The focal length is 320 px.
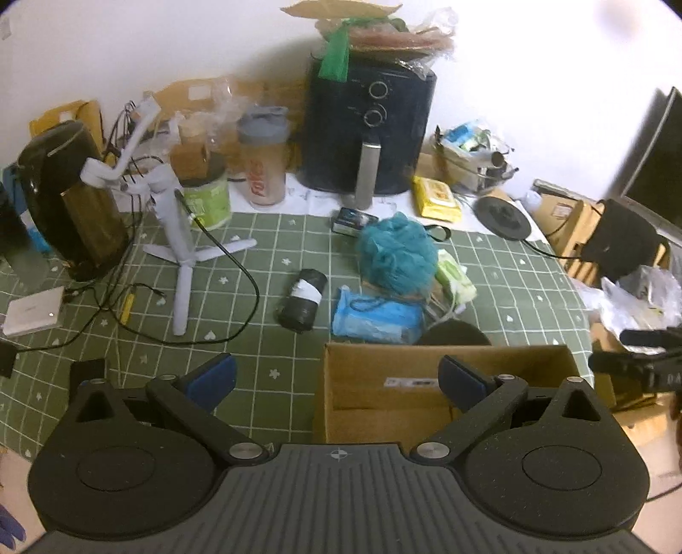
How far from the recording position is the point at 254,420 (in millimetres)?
354

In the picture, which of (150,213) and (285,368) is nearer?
(285,368)

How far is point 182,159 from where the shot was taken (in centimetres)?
42.2

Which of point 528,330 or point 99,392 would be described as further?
point 528,330

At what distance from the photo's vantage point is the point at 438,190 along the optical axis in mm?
647

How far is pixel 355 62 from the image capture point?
0.433 m

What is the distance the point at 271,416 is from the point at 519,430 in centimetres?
34.9

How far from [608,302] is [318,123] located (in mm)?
776

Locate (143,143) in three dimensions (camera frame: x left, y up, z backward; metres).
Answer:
(0.490, 0.353, -0.628)

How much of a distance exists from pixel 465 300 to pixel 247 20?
0.877 meters

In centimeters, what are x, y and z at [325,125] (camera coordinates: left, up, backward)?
(2.4, 28.8, -52.4)

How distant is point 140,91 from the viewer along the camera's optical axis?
2.406 feet

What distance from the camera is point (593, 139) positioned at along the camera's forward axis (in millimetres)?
776

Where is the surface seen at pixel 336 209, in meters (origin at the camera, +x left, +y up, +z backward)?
(0.005, 0.148, -0.617)

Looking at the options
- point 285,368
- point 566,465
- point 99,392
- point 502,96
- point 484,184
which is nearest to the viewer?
point 566,465

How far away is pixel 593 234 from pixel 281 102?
2.926 feet

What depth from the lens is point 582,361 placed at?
0.451 metres

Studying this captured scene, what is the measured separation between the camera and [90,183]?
25.2cm

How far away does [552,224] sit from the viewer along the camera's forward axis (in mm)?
1033

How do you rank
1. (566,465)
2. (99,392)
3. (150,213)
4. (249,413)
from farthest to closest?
(150,213), (249,413), (99,392), (566,465)

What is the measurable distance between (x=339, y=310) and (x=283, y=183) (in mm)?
281

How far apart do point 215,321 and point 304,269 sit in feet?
0.501

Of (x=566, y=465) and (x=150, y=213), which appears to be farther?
(x=150, y=213)
